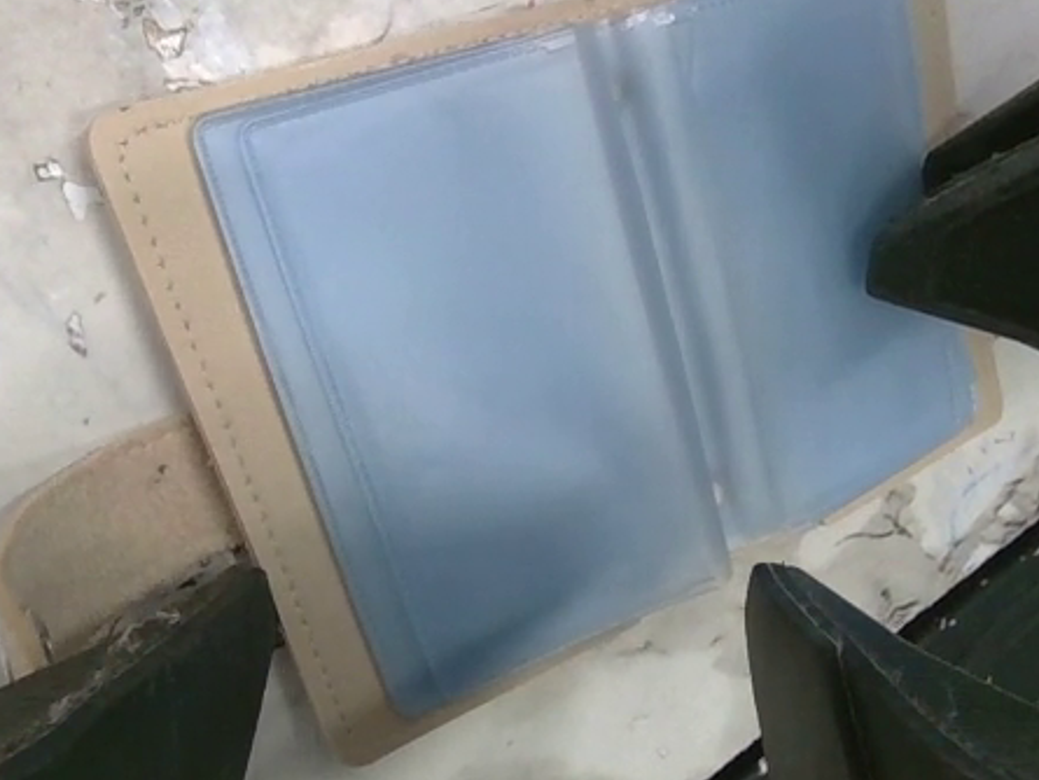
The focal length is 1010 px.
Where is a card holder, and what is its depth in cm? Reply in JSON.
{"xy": [549, 220], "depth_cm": 16.2}
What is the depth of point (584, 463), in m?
0.173
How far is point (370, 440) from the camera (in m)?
0.155
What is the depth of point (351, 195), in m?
0.149
